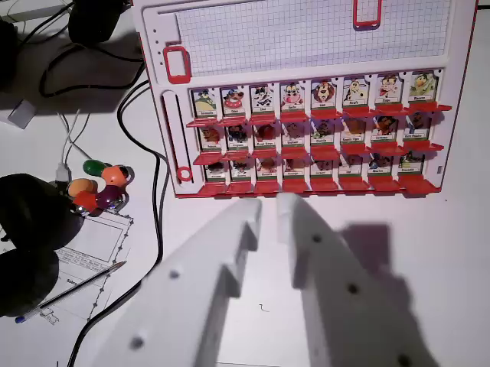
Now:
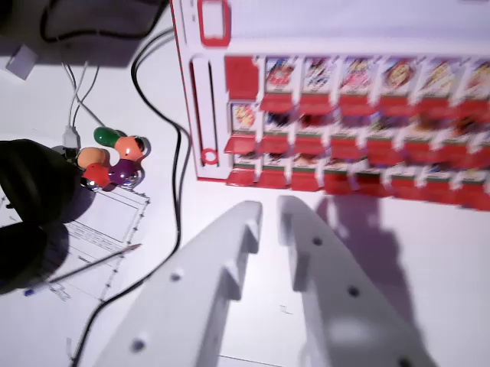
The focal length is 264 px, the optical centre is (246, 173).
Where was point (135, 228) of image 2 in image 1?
[119, 248]
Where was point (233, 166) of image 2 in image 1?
[206, 180]
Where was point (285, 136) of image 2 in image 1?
[246, 149]
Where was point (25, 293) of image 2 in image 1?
[16, 321]
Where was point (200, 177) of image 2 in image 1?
[178, 194]
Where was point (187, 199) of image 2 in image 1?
[167, 215]
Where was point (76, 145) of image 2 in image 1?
[67, 179]
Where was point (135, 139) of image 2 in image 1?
[120, 168]
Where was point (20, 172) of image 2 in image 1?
[17, 200]
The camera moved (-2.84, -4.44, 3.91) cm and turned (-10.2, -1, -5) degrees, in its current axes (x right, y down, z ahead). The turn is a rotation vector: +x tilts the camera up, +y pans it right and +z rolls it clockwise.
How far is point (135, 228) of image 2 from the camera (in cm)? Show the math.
Match in image 1: (119, 248)
Lens distortion: small
Corrected for the turn = (119, 248) rotated by (10.2, 1, 5) degrees = (124, 188)
Disparity in y = 188 - 228 = -40 px
Pixels from centre = 188 - 173 = 15 px
Depth = (focal length · move down - pixels from centre · move ahead) / disparity = (264 · (-4.44) - 15 · 3.91) / (-40) = (-1172.16 - 58.65) / (-40) = -1230.81 / (-40) = 30.8 cm
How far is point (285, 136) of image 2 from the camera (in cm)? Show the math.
Match in image 1: (246, 149)
Lens distortion: small
Corrected for the turn = (246, 149) rotated by (10.2, 1, 5) degrees = (255, 101)
Disparity in y = 101 - 136 = -35 px
Pixels from centre = 101 - 173 = -72 px
Depth = (focal length · move down - pixels from centre · move ahead) / disparity = (264 · (-4.44) - (-72) · 3.91) / (-35) = (-1172.16 - (-281.52)) / (-35) = -890.64 / (-35) = 25.4 cm
